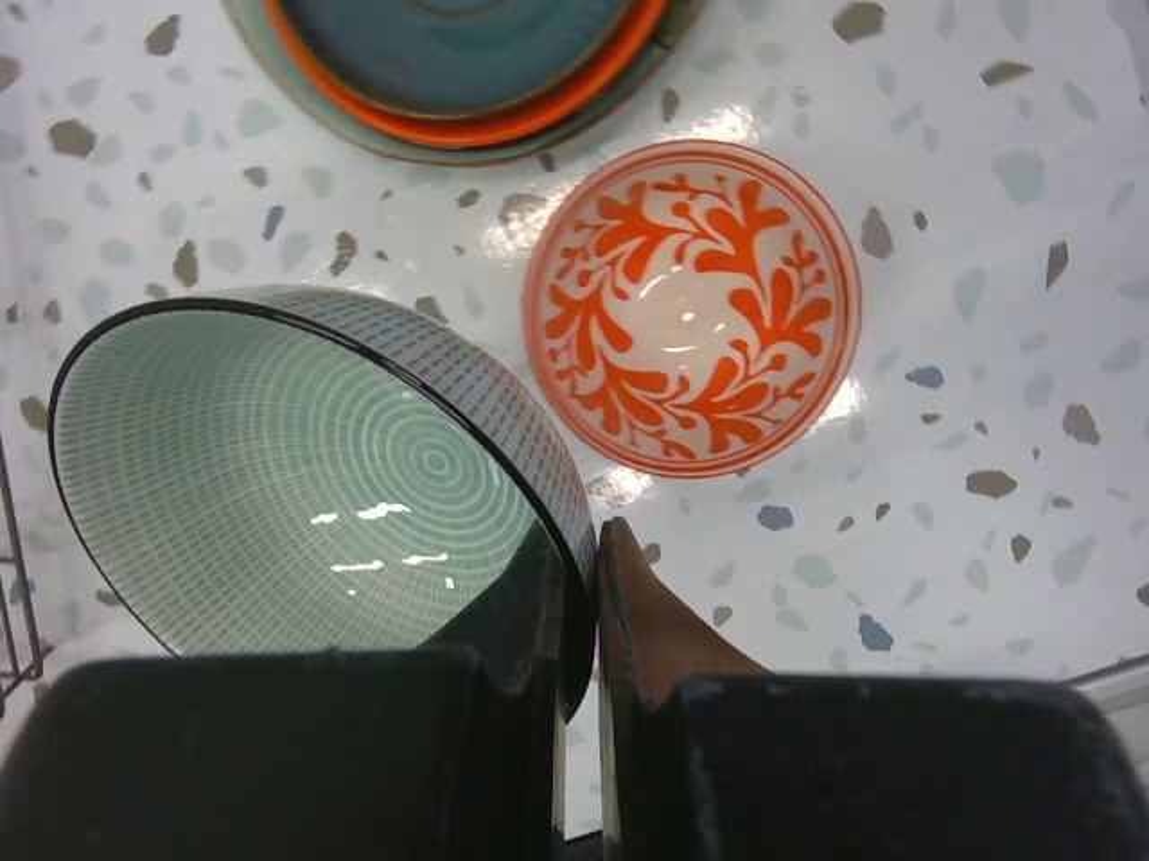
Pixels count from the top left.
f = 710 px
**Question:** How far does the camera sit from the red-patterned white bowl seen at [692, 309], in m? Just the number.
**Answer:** 0.285

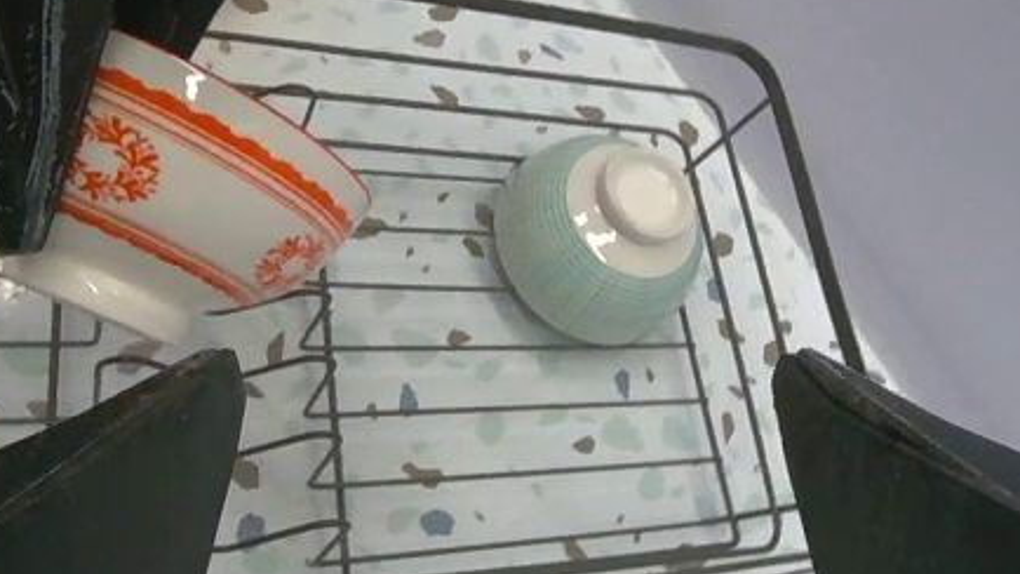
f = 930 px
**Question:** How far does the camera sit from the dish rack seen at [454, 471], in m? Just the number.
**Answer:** 0.425

